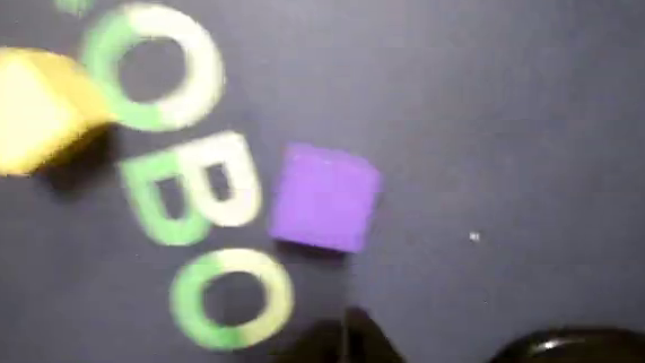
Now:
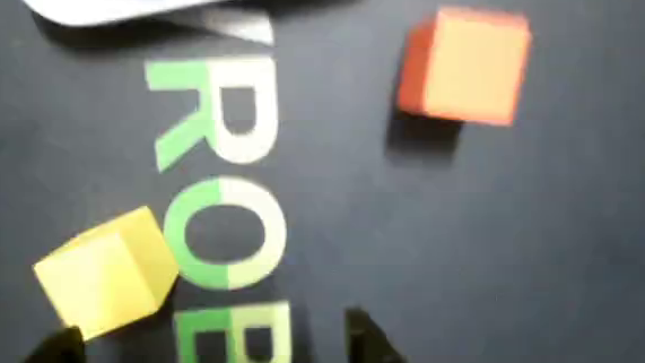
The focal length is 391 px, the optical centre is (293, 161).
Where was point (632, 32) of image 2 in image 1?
out of view
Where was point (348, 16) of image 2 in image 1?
out of view
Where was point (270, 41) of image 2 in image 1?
out of view
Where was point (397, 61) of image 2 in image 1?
out of view
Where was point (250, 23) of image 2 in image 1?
out of view
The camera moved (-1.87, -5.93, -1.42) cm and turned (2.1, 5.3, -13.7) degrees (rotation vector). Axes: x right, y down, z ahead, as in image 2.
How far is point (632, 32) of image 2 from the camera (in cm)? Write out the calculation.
Same point in image 1: out of view, so can't triangulate
Depth ≈ 12.5 cm
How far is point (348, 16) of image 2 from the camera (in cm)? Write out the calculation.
Same point in image 1: out of view, so can't triangulate
Depth ≈ 11.7 cm
